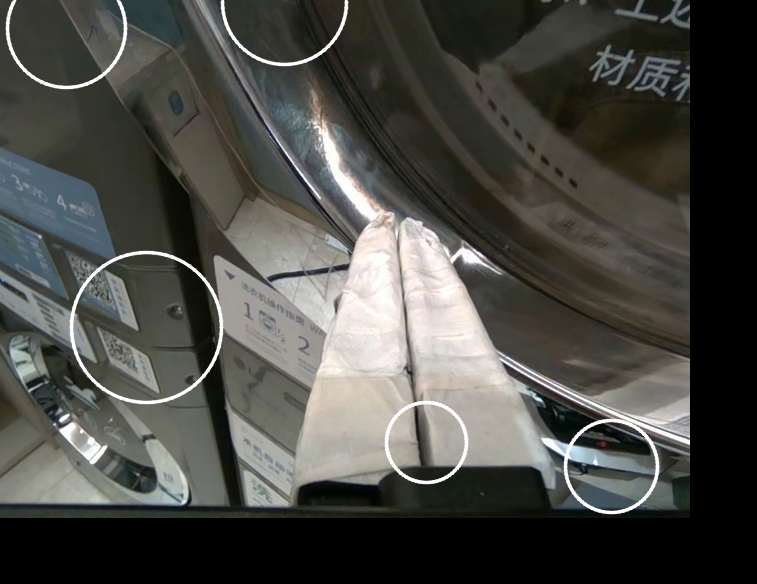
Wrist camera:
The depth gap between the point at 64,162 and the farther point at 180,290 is 10.1 centimeters.
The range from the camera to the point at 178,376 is 60.6 centimeters.
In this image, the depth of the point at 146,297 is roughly 51.0 centimeters.
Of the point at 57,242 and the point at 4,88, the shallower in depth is the point at 4,88.
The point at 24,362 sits 92.8 centimeters from the camera.
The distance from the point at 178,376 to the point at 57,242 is 21.8 centimeters.
